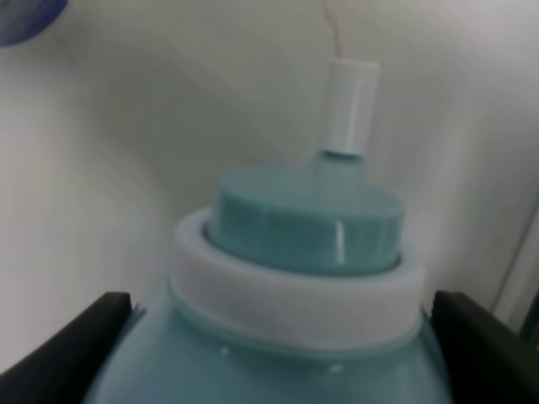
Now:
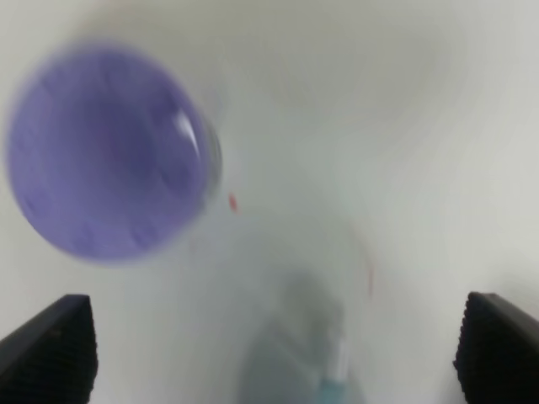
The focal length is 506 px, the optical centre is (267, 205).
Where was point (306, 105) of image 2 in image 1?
out of view
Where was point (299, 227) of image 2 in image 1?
[205, 36]
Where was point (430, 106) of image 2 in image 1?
out of view
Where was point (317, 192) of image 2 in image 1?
out of view
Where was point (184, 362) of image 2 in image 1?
[102, 246]
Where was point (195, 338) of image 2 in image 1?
[108, 215]
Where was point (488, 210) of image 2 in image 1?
out of view
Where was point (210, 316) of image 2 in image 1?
[119, 183]
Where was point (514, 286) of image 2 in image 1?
[509, 55]
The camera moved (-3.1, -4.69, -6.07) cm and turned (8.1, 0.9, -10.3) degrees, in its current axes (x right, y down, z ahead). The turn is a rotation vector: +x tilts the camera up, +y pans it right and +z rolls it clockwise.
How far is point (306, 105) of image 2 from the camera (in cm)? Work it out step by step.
In image 1: out of view, so can't triangulate
Depth ~ 23.8 cm
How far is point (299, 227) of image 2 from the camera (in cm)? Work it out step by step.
In image 1: (205, 36)
Lens distortion: small
Without the rotation = (205, 36) rotated by (-8.1, -0.9, 10.3) degrees = (223, 103)
Shift in y = 103 - 227 = -124 px
Pixels from centre = 103 - 205 = -102 px
Depth = (focal length * move down - pixels from centre * move ahead) / shift = (506 * (-4.69) - (-102) * (-6.07)) / (-124) = (-2373.14 - 619.14) / (-124) = -2992.28 / (-124) = 24.1 cm
